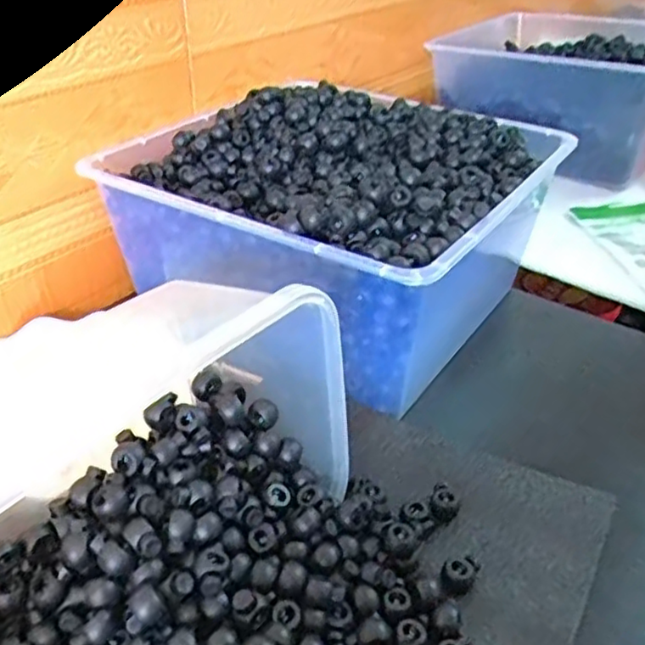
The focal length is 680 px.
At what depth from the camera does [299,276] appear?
1.440 ft

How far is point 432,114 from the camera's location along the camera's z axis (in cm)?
59.8

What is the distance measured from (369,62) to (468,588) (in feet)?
2.050

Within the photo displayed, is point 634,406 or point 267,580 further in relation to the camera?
point 634,406

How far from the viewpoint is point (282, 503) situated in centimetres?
36.9

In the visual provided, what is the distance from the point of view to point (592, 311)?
0.614m

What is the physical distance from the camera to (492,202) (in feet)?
1.532

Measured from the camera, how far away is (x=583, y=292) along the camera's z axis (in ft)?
2.086

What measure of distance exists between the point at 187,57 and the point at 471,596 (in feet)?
1.553

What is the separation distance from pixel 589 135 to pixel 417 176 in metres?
0.391

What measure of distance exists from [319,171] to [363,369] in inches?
6.47

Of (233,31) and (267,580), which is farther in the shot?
(233,31)

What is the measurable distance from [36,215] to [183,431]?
25.0 cm

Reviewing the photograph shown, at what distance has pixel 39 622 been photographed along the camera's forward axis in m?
0.317

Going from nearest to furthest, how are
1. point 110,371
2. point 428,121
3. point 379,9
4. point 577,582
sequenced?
1. point 577,582
2. point 110,371
3. point 428,121
4. point 379,9

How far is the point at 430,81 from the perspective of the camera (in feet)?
2.883

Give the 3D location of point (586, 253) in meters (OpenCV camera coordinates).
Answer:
(0.264, -0.069, 0.679)

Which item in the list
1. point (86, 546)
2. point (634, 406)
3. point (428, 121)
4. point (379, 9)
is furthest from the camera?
point (379, 9)

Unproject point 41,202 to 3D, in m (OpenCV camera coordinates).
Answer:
(-0.213, -0.091, 0.514)

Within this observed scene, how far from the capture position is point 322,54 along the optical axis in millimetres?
736

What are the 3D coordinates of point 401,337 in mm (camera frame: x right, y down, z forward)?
(50, 9, 428)

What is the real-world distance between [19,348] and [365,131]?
1.083 ft

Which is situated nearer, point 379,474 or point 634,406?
point 379,474
